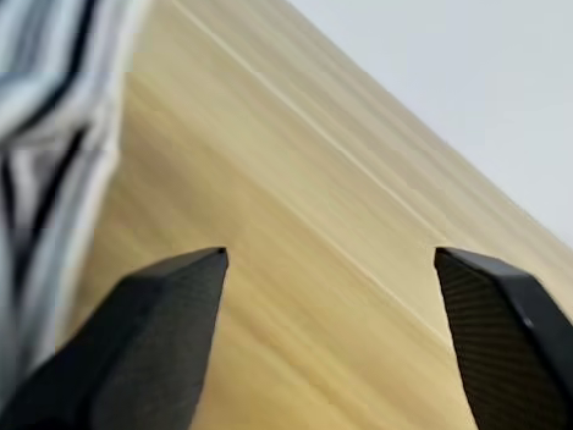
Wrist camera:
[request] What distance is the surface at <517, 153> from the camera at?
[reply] The surface at <517, 153> sits 538 mm from the camera.
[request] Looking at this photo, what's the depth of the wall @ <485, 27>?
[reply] The wall @ <485, 27> appears at a camera distance of 484 mm.
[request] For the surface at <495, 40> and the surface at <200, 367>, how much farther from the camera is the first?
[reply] The extra depth of the surface at <495, 40> over the surface at <200, 367> is 401 mm.
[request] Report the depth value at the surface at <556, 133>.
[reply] The camera is separated from the surface at <556, 133> by 512 mm.
